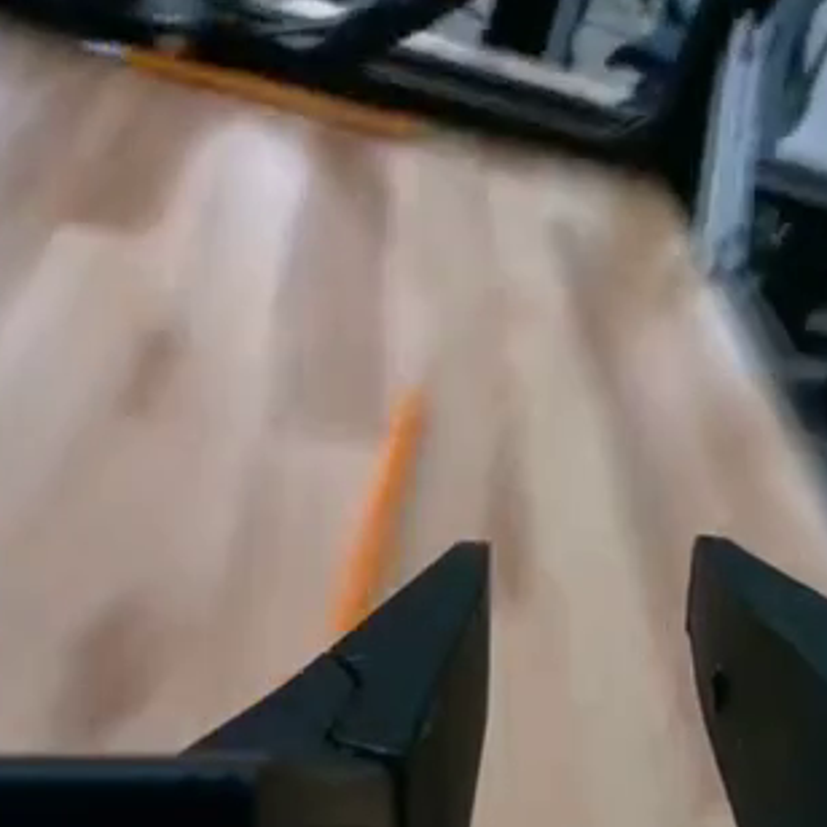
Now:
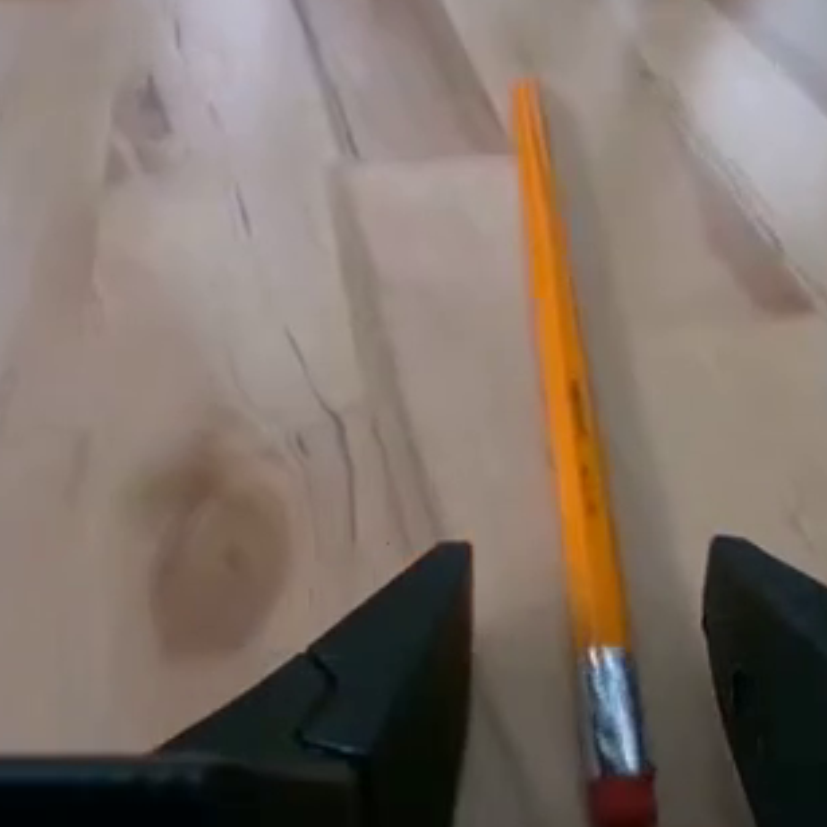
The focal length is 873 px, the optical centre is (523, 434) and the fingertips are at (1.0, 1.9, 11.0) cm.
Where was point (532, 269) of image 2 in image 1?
[366, 531]
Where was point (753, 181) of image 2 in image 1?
[536, 500]
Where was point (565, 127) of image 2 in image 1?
[429, 433]
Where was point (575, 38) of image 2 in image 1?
[470, 360]
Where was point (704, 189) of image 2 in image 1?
[502, 501]
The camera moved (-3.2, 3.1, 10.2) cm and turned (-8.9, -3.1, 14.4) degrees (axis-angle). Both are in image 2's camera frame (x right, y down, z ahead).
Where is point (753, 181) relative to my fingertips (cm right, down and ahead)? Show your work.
Match in image 1: (536, 500)
Lens distortion: small
With the camera's turn undone = (536, 500) rotated by (8.9, 3.1, -14.4) degrees = (582, 354)
Shift in y = 354 - 181 = 173 px
Pixels from centre = 354 - 434 = -80 px
Depth = (focal length * move down - pixels from centre * move ahead) / shift = (873 * 3.1 - (-80) * 10.2) / 173 = (2706.3 - (-816)) / 173 = 3522.3 / 173 = 20.4 cm
Right of the camera = (x - centre x) * depth / focal length = (753 - 523) * 20.4 / 873 = 5.4 cm
Down from the camera = (y - centre y) * depth / focal length = (181 - 434) * 20.4 / 873 = -5.9 cm
Offset = (right, down, depth) - fingertips = (5.4, -5.9, 20.4) - (1.0, 1.9, 11.0) = (4.4, -7.8, 9.4) cm
Between the fingers? no
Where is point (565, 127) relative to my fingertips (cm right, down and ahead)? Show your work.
Match in image 1: (429, 433)
Lens distortion: small
With the camera's turn undone = (429, 433) rotated by (8.9, 3.1, -14.4) degrees = (461, 316)
Shift in y = 316 - 127 = 189 px
Pixels from centre = 316 - 434 = -118 px
Depth = (focal length * move down - pixels from centre * move ahead) / shift = (873 * 3.1 - (-118) * 10.2) / 189 = (2706.3 - (-1203.6)) / 189 = 3909.9 / 189 = 20.7 cm
Right of the camera = (x - centre x) * depth / focal length = (565 - 523) * 20.7 / 873 = 1.0 cm
Down from the camera = (y - centre y) * depth / focal length = (127 - 434) * 20.7 / 873 = -7.3 cm
Offset = (right, down, depth) - fingertips = (1.0, -7.3, 20.7) - (1.0, 1.9, 11.0) = (0.0, -9.2, 9.7) cm
Between the fingers? no
